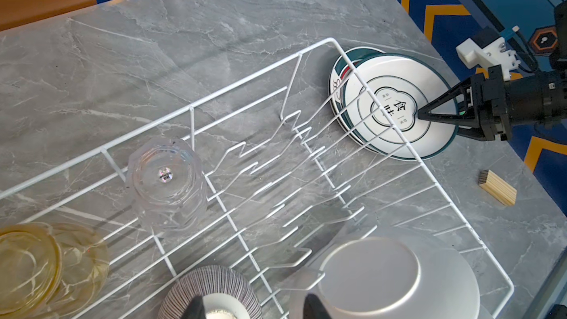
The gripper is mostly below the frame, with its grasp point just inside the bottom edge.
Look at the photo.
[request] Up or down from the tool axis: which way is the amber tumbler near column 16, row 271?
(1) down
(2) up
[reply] 1
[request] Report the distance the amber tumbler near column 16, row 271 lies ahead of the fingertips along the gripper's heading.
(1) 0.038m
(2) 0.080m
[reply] 2
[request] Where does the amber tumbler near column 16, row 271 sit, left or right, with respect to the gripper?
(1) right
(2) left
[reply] 2
